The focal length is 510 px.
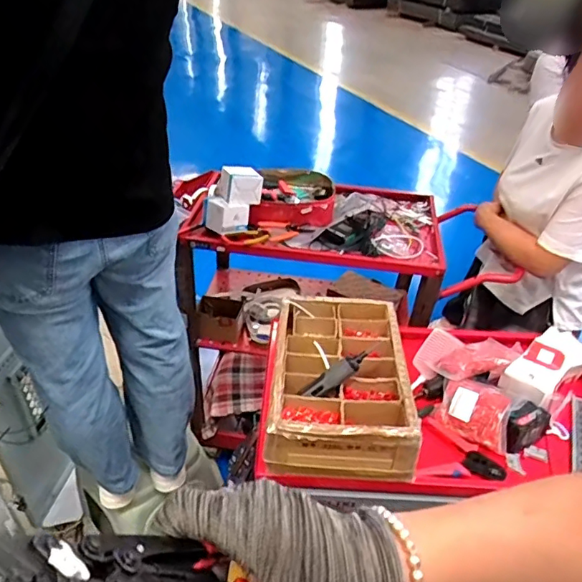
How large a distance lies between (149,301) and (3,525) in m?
0.976

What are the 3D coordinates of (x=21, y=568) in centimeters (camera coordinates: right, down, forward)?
(-8.9, 9.1, 16.9)

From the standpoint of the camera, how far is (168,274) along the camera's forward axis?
1050 millimetres

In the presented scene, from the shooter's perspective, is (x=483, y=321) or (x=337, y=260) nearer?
(x=337, y=260)

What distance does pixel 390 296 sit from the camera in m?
1.724

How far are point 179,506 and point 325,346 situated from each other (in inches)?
31.36

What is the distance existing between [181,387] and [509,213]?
951 millimetres

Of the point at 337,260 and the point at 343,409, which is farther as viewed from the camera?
the point at 337,260

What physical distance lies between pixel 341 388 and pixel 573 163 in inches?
32.33

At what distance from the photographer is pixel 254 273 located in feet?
5.995

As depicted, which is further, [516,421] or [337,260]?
[337,260]

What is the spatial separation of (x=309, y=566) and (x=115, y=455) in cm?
100.1

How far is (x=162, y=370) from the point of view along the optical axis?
1.124 meters

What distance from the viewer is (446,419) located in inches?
39.64

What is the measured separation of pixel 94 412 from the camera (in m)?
1.071

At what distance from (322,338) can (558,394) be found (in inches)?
20.20

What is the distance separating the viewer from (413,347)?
120.4cm

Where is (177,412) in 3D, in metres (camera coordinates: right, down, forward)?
(-0.261, 0.280, 1.183)

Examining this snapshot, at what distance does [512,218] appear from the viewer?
4.450 ft

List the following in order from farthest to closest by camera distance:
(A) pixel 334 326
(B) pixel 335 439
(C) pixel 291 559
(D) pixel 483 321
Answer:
(D) pixel 483 321, (A) pixel 334 326, (B) pixel 335 439, (C) pixel 291 559

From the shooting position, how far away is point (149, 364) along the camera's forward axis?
3.599 feet

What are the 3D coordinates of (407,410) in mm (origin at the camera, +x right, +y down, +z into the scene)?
(199, 204, 877)

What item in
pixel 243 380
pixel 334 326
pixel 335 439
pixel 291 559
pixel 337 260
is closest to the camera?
pixel 291 559
